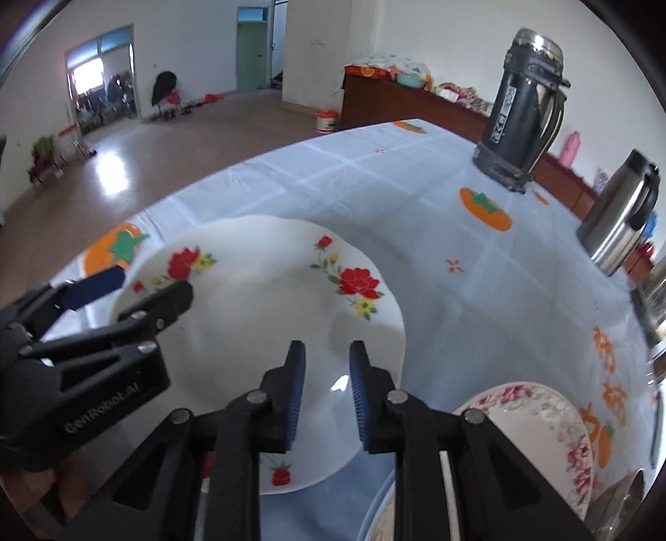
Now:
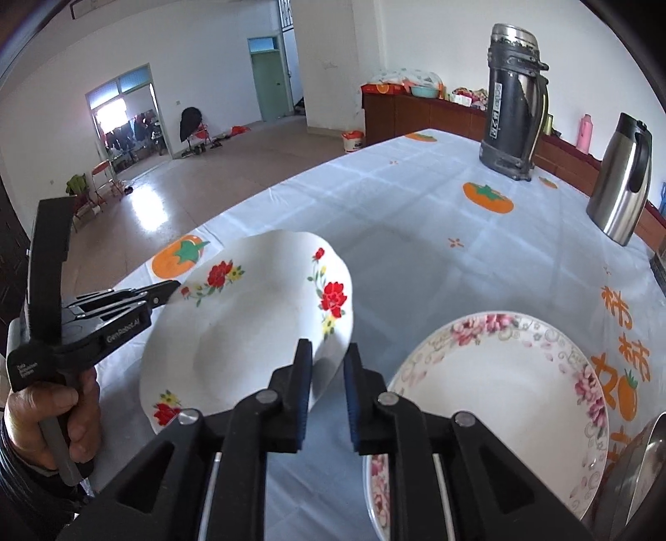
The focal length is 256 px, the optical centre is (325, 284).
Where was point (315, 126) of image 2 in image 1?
[290, 101]
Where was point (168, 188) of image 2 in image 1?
[133, 153]
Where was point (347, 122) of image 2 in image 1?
[324, 100]
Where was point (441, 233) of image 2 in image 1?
[438, 251]
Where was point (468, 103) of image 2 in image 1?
[454, 99]
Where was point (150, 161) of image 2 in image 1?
[119, 124]
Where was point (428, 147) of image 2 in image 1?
[418, 139]
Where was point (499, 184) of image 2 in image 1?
[495, 193]
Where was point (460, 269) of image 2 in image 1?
[462, 303]
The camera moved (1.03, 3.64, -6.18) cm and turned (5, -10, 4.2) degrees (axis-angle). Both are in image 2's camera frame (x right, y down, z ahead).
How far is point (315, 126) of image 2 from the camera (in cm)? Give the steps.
Same point in image 1: (290, 101)
Lens distortion: too large to triangulate
Depth by eye ≈ 348.6 cm
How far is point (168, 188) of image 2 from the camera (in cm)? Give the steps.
Same point in image 1: (133, 153)
Lens distortion: too large to triangulate
Depth by eye ≈ 287.0 cm
